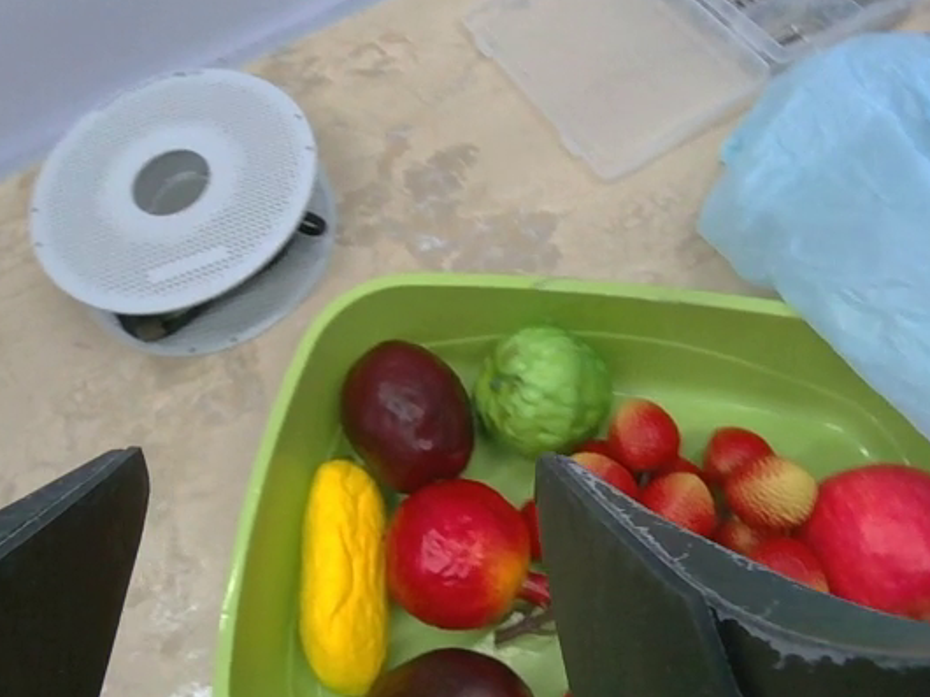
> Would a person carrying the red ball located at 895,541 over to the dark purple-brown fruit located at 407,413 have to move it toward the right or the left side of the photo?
left
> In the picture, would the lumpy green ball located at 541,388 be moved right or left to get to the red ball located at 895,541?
right
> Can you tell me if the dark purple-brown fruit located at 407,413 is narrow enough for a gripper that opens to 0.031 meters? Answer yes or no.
no
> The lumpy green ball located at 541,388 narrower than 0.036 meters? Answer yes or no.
no
